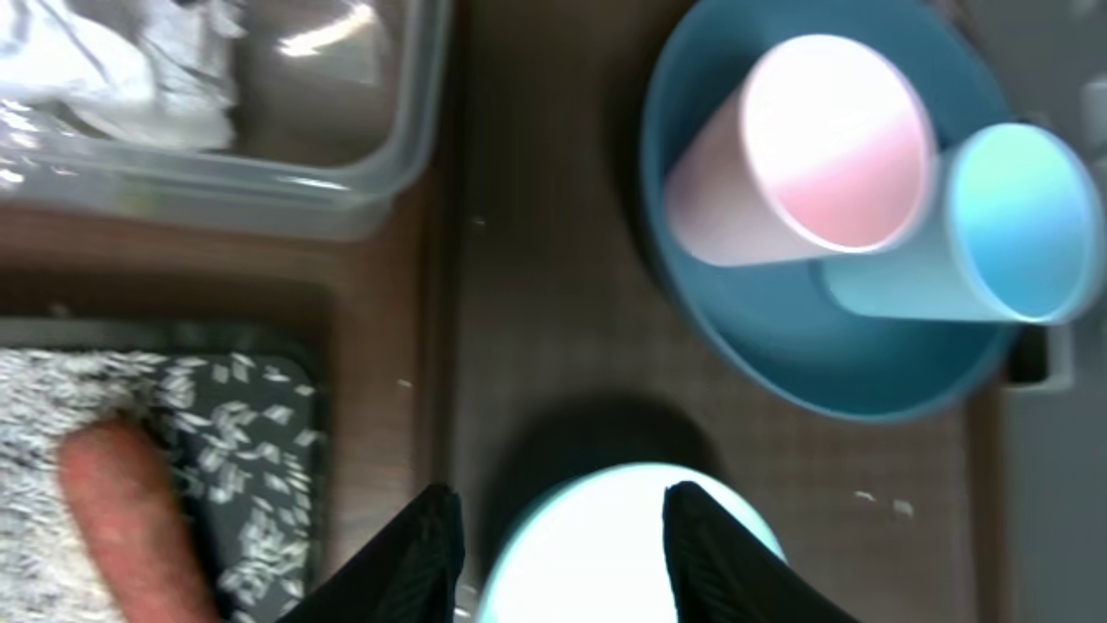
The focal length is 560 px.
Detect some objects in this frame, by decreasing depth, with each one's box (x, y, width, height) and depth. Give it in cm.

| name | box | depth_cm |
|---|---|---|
| blue plate | [640, 0, 375, 422] | 27.2 |
| light blue cup | [823, 123, 282, 201] | 23.9 |
| clear plastic container | [0, 0, 450, 241] | 22.8 |
| pink cup | [666, 35, 270, 232] | 22.6 |
| black patterned tray | [0, 318, 327, 305] | 20.6 |
| brown sausage | [59, 419, 161, 204] | 17.1 |

